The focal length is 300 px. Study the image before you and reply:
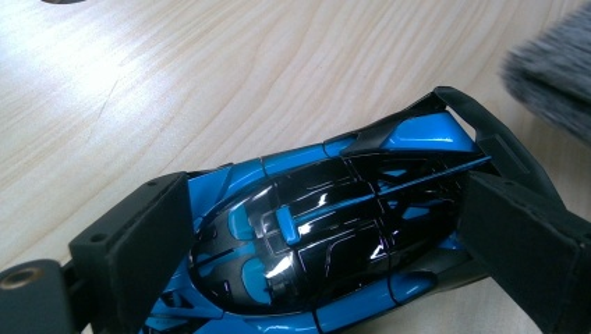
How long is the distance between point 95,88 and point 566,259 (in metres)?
0.198

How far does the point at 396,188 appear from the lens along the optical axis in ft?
0.323

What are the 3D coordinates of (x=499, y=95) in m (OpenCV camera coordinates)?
(0.112, -0.040, 0.165)

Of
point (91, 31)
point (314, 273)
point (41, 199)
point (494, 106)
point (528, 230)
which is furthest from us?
point (91, 31)

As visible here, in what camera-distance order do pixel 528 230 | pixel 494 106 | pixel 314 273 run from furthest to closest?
pixel 494 106, pixel 314 273, pixel 528 230

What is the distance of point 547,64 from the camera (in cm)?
10.2

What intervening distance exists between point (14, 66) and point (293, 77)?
15.5 cm

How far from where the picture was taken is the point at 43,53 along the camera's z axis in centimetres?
17.3

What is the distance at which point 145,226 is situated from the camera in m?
0.068

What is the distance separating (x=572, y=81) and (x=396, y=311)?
9.6cm

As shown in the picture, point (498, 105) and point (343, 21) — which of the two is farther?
point (343, 21)

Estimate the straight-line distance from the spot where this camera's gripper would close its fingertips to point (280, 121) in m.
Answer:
0.052

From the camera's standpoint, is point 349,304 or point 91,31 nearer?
point 349,304

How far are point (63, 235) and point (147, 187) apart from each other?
0.230 ft

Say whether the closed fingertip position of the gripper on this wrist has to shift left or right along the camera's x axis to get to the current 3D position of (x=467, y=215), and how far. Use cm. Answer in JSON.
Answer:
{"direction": "right", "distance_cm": 3.8}

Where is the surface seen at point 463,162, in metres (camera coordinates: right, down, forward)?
(0.060, -0.002, 0.108)

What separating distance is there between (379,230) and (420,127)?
0.048 m

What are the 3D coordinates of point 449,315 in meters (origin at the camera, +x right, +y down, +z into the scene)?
(0.056, 0.054, 0.110)

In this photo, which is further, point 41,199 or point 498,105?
point 498,105

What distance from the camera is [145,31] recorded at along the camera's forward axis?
0.606ft

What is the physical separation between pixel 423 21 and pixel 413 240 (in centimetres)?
16.4

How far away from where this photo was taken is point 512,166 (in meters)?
0.105

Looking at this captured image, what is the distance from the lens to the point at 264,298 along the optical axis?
88 millimetres

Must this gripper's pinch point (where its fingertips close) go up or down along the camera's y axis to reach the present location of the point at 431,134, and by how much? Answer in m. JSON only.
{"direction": "up", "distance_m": 0.020}

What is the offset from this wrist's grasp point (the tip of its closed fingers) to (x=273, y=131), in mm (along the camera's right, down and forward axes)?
(-20, -25, 35)

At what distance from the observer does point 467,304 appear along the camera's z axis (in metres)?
0.112

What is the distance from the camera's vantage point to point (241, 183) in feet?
0.357
